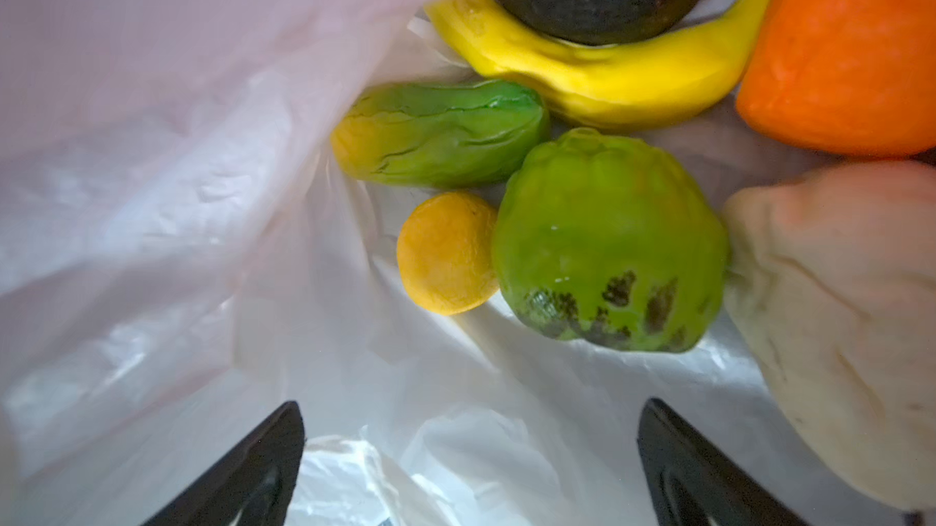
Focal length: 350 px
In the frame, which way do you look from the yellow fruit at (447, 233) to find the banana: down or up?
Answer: up
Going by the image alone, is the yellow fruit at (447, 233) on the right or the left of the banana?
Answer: left
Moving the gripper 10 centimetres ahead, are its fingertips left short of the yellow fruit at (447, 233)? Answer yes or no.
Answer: No
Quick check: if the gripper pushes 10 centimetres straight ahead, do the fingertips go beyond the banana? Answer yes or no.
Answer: Yes
